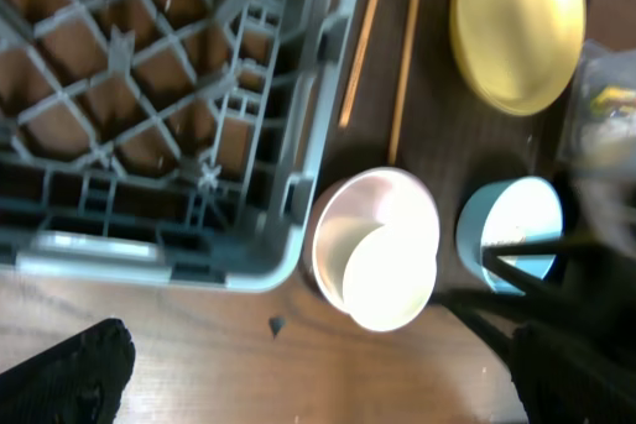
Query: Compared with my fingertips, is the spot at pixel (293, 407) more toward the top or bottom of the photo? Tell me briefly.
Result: The spot at pixel (293, 407) is nearer the bottom of the photo than the fingertips.
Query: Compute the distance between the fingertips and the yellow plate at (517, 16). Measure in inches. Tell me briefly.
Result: 17.1 inches from the fingertips.
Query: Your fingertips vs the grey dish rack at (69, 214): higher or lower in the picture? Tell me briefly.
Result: The fingertips are lower in the picture.
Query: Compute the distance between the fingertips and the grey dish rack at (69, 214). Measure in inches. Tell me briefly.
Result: 8.8 inches from the fingertips.
